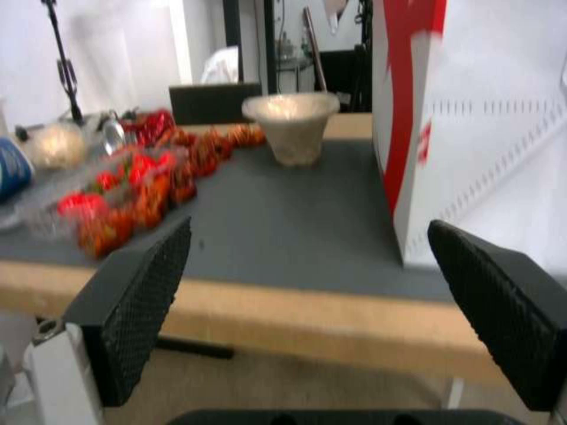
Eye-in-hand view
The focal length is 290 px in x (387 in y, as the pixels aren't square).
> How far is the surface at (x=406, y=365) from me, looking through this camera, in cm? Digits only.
17.6
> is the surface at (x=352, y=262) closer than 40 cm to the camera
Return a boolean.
true
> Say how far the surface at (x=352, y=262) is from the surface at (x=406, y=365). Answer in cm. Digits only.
7.6
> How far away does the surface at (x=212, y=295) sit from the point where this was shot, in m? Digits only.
0.217
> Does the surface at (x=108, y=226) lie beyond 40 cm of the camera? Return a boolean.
false
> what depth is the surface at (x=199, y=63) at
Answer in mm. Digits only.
887
